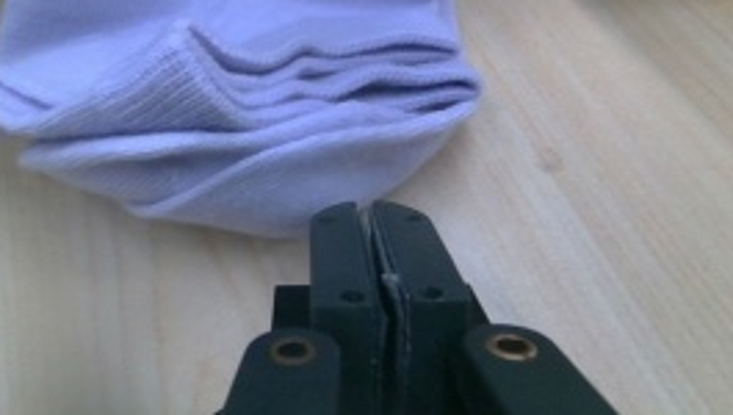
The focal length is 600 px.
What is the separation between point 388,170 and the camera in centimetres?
10.1

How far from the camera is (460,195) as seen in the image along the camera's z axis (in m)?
0.127

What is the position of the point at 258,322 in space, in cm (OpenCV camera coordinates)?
(-2.0, 2.1, 11.0)

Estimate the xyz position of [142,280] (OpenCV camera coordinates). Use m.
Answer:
(-0.044, 0.014, 0.114)

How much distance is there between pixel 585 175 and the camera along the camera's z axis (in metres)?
0.131

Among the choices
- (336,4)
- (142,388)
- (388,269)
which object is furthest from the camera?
(336,4)

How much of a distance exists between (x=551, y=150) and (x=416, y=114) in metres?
0.046

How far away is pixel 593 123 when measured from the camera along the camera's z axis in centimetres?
13.8

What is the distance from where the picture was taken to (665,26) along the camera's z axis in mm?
155

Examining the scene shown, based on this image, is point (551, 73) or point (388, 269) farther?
point (551, 73)

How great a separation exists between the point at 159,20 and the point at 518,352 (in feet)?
0.310

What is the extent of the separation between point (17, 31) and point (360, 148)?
74 millimetres

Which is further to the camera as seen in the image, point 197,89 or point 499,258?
point 499,258

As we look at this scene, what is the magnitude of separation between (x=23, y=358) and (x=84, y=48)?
61mm

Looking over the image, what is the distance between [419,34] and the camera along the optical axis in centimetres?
11.1

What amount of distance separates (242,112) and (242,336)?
0.041 meters

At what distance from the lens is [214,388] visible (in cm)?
10.3

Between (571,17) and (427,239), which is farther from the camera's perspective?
(571,17)

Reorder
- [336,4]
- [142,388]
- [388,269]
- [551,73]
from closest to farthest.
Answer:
1. [388,269]
2. [142,388]
3. [336,4]
4. [551,73]

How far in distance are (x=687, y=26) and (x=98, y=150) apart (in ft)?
0.462

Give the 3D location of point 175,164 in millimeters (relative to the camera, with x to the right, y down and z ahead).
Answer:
(-34, -8, 104)

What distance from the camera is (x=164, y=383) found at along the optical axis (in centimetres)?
10.4

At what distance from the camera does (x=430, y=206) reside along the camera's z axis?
12.5 cm
